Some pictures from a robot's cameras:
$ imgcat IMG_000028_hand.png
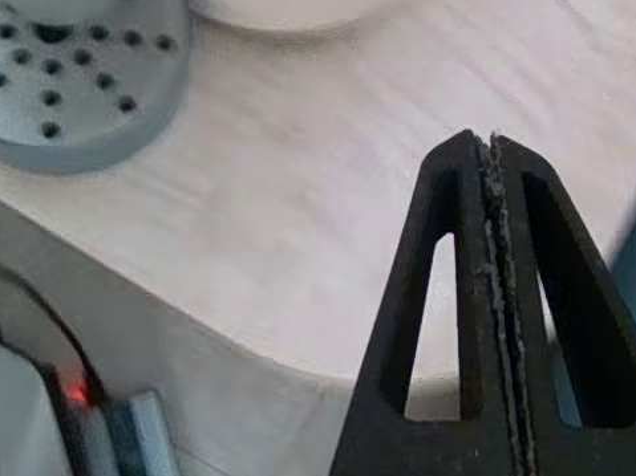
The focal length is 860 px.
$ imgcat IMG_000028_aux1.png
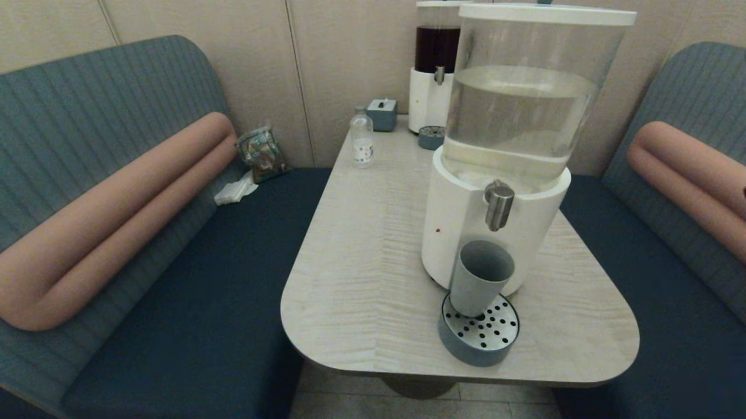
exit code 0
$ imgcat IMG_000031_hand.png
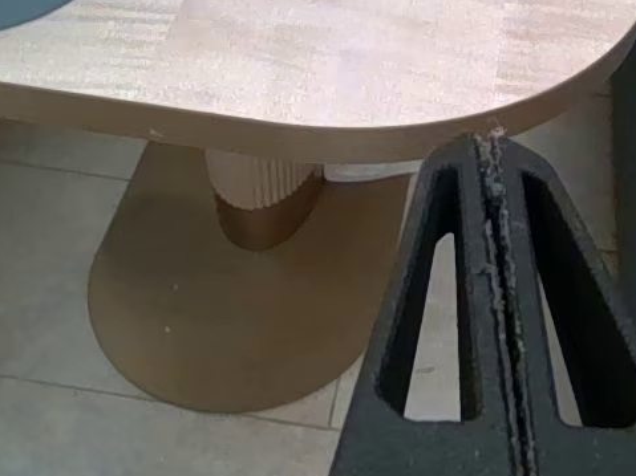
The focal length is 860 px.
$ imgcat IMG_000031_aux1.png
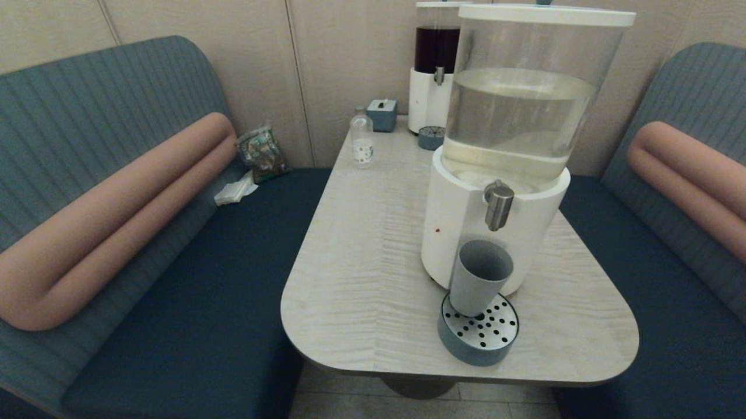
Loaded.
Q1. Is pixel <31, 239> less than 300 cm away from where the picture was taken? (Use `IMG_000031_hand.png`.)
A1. Yes.

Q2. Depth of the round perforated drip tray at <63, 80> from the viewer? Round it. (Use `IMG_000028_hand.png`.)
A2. 40 cm.

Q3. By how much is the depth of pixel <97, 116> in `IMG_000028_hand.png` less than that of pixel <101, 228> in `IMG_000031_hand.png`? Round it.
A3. 84 cm.

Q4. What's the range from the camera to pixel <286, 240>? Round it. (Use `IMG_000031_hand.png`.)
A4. 120 cm.

